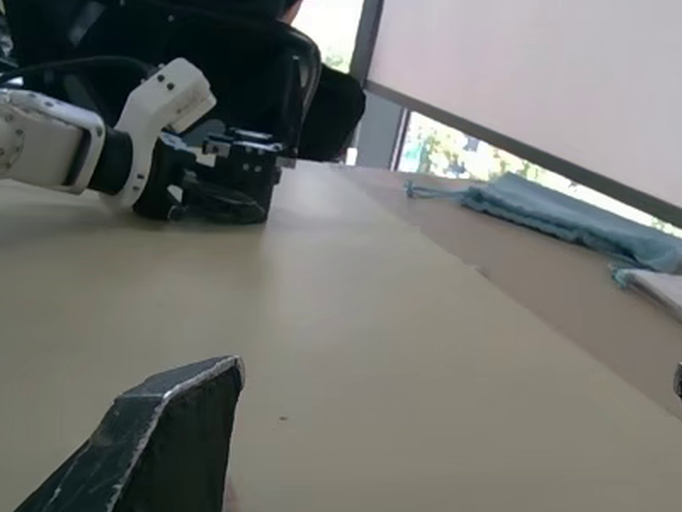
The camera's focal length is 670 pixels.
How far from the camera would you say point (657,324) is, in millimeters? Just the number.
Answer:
538
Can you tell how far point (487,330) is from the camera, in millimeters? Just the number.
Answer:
449
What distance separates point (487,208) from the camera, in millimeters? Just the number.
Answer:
776
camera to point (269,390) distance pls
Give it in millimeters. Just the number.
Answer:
334
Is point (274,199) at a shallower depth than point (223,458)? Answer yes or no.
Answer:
no
